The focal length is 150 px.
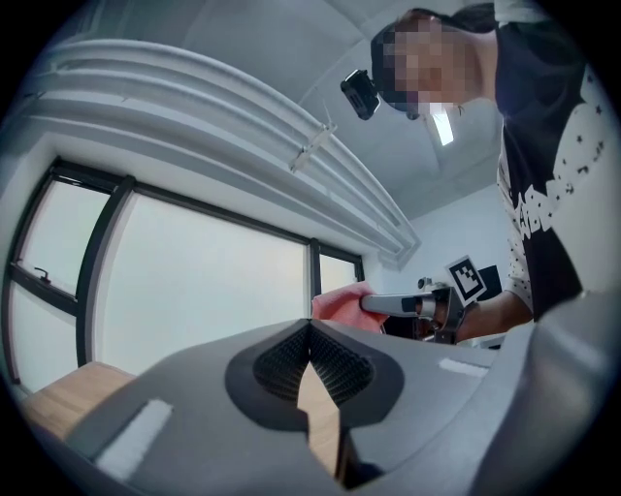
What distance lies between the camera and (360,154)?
204.7 centimetres

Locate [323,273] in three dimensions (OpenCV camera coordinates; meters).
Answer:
(0.151, 0.279, 1.564)

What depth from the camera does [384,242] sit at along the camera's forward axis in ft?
7.126

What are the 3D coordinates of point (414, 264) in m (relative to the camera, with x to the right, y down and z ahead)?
(1.884, 0.305, 2.296)

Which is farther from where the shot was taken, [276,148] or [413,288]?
[413,288]

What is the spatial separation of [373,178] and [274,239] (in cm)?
100.0

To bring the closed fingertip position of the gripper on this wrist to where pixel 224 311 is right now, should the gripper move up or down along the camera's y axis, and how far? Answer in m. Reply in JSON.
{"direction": "down", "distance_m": 0.383}

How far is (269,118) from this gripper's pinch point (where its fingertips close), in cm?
101.7

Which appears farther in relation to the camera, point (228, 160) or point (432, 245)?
point (432, 245)

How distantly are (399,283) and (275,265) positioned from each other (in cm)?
229.0

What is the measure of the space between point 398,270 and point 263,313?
2.455m

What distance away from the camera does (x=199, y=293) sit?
81.1cm

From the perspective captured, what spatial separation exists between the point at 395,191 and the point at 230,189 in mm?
3129

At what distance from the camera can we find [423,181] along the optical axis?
2.365m

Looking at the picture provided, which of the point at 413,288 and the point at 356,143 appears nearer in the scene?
the point at 356,143

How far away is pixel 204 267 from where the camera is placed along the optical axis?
878mm

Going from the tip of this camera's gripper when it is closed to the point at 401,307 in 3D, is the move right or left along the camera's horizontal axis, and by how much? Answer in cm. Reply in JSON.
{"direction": "right", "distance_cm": 11.2}

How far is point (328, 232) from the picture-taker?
1.397 m

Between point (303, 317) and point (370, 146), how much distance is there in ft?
8.234

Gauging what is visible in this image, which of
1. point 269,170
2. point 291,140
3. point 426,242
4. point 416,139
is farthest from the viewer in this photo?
point 426,242

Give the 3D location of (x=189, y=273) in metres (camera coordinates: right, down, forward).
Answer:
(-0.790, 0.170, 0.805)

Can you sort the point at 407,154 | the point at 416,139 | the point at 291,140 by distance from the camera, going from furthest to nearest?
the point at 407,154
the point at 416,139
the point at 291,140

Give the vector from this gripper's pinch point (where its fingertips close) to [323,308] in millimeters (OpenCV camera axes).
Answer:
(11, 28, 77)

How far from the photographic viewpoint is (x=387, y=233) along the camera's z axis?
1.952 m

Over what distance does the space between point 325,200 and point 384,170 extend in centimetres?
183.9

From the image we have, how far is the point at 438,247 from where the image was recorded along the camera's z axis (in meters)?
2.041

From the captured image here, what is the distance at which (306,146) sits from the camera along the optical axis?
32.40 inches
